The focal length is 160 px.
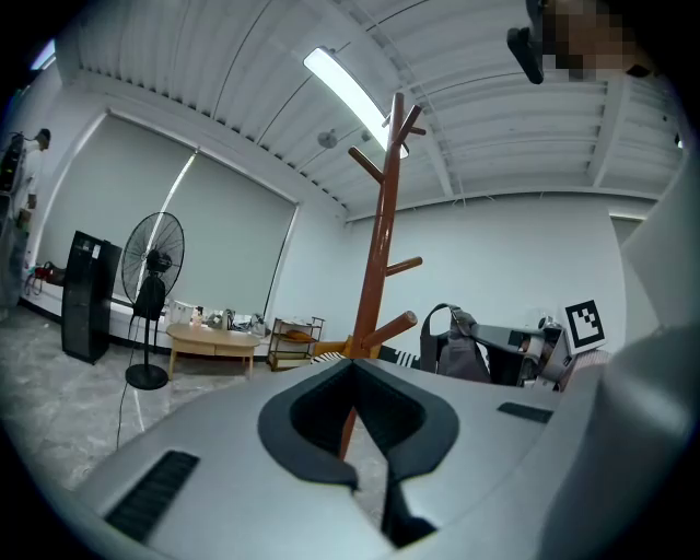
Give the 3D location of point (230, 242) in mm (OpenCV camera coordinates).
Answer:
(-1615, -505, 1899)

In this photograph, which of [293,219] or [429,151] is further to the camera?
[293,219]

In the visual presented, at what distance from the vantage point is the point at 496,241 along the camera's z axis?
1.526m

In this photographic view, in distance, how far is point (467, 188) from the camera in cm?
168.1

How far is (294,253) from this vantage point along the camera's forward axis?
2466mm

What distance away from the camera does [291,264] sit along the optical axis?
7.991ft

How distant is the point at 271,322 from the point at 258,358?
561 millimetres

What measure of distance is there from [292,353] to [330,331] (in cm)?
73.3

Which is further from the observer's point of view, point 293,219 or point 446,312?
point 293,219

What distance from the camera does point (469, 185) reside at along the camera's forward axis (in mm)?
1670

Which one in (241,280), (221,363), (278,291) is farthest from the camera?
(278,291)

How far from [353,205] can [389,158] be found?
2858mm

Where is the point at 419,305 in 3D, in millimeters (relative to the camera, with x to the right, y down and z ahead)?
(855, 323, 1962)

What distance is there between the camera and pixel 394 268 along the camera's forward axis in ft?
0.940

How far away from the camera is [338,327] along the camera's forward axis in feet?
8.843

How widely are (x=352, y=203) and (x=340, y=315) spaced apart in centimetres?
201.4

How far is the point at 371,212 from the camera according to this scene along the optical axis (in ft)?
8.933

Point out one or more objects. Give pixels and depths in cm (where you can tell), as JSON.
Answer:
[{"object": "bag", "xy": [458, 346]}, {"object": "stand", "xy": [382, 251], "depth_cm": 25.6}]
